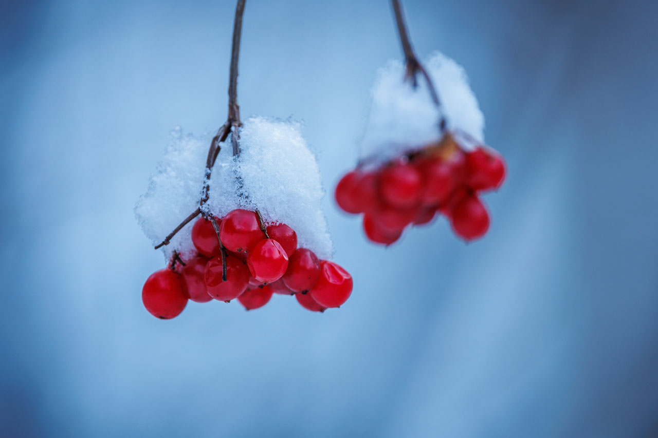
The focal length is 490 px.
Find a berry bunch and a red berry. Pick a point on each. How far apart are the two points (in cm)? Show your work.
Berry bunch: pixel (246, 268), depth ≈ 8.8 cm
Red berry: pixel (164, 294), depth ≈ 9.2 cm
Offset in the image plane ≈ 1.7 cm
Depth offset = 9.2 − 8.8 = 0.4 cm
Distance = √(offset in the image plane² + depth offset²) = √(1.7² + 0.4²) = 1.7 cm
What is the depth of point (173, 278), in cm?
9.4
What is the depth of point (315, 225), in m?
0.098
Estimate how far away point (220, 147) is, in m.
0.096
